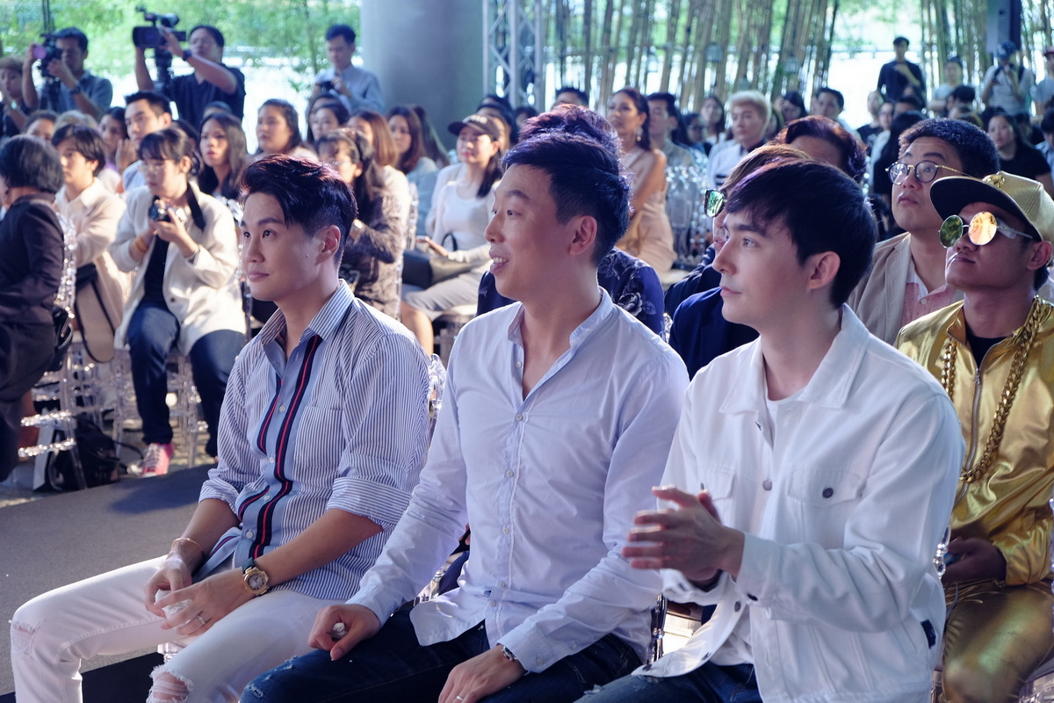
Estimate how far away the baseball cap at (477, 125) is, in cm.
750.0
